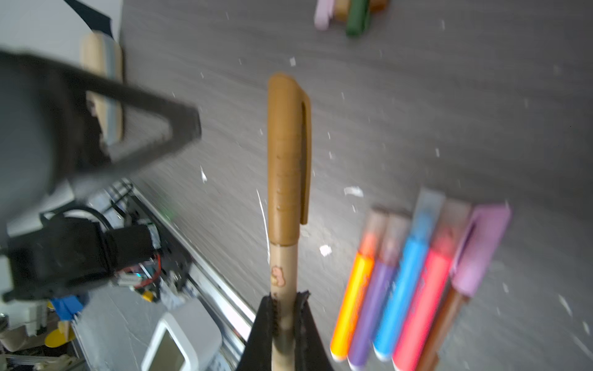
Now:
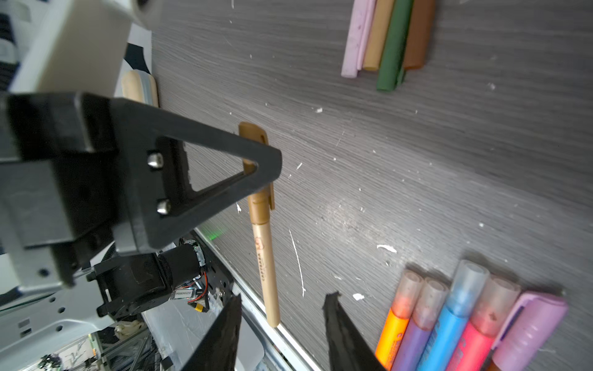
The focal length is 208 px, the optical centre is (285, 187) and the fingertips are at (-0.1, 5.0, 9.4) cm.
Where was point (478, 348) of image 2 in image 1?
[439, 272]
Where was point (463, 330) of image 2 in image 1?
[424, 258]
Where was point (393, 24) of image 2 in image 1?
out of view
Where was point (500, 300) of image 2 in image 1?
[456, 216]
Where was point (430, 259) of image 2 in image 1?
[393, 195]
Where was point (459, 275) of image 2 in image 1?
[419, 203]
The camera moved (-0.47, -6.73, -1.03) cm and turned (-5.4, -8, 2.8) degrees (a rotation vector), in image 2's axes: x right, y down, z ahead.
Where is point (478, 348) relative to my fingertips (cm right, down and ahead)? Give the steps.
In image 1: (439, 272)
Lens distortion: small
Corrected for the turn = (439, 272) rotated by (5.4, 8, -2.8) degrees = (487, 250)
Shift in y = 250 - 348 = -98 px
Pixels from centre = 250 - 187 = 63 px
Depth = (focal length * move down - pixels from centre * move ahead) / shift = (208 * (-6.73) - 63 * (-1.03)) / (-98) = (-1399.84 - (-64.89)) / (-98) = -1334.95 / (-98) = 13.6 cm
Right of the camera: about 12.7 cm
Down from the camera: about 9.8 cm
Offset = (right, down, depth) - fingertips = (12.7, 9.8, 13.6) - (-0.1, 5.0, 9.4) = (12.8, 4.8, 4.2) cm
Between the fingers? no
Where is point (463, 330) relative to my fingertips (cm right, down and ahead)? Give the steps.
In image 1: (424, 258)
Lens distortion: small
Corrected for the turn = (424, 258) rotated by (5.4, 8, -2.8) degrees = (469, 235)
Shift in y = 235 - 330 = -95 px
Pixels from centre = 235 - 187 = 48 px
Depth = (focal length * move down - pixels from centre * move ahead) / shift = (208 * (-6.73) - 48 * (-1.03)) / (-95) = (-1399.84 - (-49.44)) / (-95) = -1350.4 / (-95) = 14.2 cm
Right of the camera: about 12.2 cm
Down from the camera: about 9.1 cm
Offset = (right, down, depth) - fingertips = (12.2, 9.1, 14.2) - (-0.1, 5.0, 9.4) = (12.3, 4.1, 4.8) cm
Between the fingers? no
